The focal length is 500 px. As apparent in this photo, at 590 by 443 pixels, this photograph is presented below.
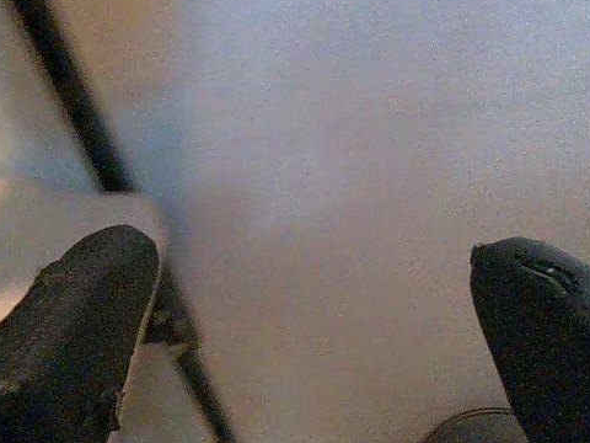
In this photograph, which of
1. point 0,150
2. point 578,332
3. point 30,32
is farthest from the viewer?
point 0,150

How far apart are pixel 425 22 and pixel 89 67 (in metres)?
0.24

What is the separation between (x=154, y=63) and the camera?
363 millimetres

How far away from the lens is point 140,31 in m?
0.35

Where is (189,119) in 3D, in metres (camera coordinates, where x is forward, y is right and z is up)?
(0.393, -0.083, 0.079)

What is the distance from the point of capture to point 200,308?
1.761 feet

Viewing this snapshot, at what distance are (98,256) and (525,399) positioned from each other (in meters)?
0.07

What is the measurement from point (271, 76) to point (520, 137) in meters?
0.21

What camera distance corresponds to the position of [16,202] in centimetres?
42.0

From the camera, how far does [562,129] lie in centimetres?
41.0

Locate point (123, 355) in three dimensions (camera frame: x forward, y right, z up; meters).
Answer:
(0.083, -0.029, -0.022)

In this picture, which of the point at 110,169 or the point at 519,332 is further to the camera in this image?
the point at 110,169

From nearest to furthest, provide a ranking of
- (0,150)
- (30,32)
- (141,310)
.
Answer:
(141,310)
(30,32)
(0,150)

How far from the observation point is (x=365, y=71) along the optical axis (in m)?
0.37

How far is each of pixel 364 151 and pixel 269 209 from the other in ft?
0.33

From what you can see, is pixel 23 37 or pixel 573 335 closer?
pixel 573 335

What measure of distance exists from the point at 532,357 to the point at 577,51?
1.188 ft

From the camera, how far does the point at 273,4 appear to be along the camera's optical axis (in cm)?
34.1

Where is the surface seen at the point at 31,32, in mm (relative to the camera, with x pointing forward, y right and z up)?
(334, -179, 128)

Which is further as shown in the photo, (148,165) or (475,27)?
(148,165)

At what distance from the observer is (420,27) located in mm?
355

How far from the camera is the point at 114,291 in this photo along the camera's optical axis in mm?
79

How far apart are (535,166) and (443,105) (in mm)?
104
